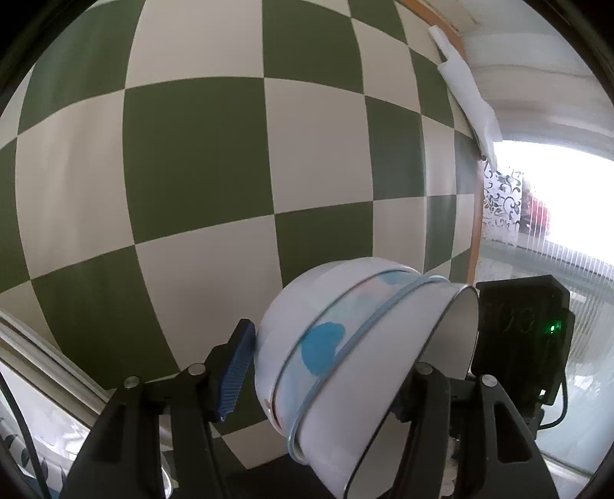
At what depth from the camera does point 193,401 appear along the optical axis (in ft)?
0.196

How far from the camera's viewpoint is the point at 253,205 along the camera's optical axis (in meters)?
0.131

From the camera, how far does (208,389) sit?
71 millimetres

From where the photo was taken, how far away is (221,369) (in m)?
0.081

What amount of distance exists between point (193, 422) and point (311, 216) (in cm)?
13.6

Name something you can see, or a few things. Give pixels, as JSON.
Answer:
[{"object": "patterned curtain", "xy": [499, 200]}]

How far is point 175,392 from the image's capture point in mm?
63

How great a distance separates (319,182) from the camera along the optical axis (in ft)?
0.503

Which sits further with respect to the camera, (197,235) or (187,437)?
(197,235)

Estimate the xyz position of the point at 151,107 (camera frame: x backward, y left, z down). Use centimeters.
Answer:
(-8.7, 8.7, -8.4)

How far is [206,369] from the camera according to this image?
0.079 m

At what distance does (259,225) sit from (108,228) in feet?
0.298

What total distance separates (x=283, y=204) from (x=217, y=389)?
10.8 cm

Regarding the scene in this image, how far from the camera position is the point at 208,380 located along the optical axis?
0.246 feet

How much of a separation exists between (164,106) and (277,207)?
0.306 ft

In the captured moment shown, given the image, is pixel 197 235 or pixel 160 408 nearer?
pixel 160 408

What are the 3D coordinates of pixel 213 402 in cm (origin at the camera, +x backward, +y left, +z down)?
(-6.5, 3.3, 4.7)
